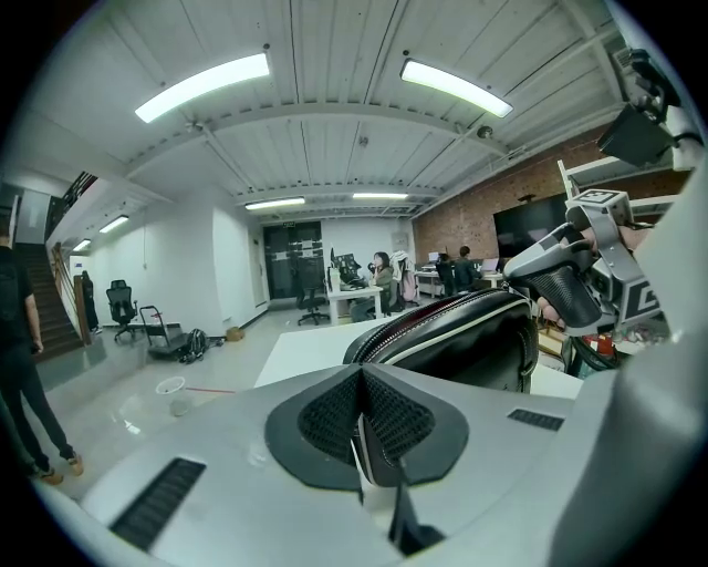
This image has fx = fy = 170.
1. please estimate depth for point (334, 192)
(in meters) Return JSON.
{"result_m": 3.317}
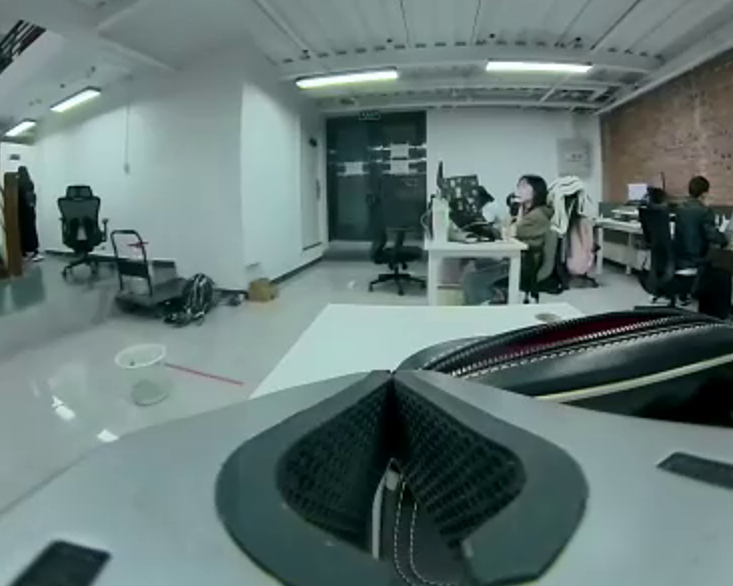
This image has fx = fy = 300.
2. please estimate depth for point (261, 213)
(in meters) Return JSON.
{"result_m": 3.333}
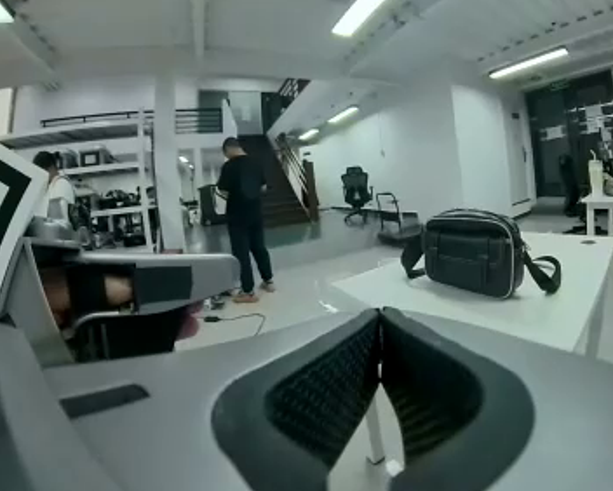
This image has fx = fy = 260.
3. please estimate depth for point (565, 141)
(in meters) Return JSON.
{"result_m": 2.820}
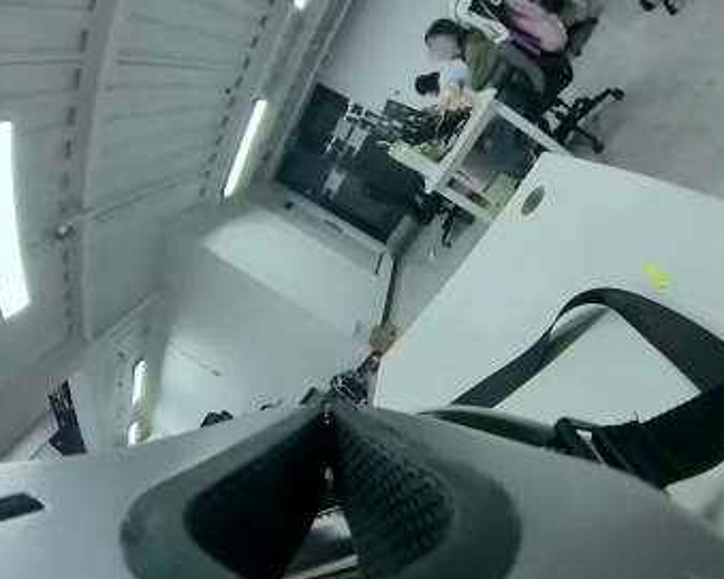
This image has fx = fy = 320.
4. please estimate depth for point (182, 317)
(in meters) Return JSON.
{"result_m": 3.900}
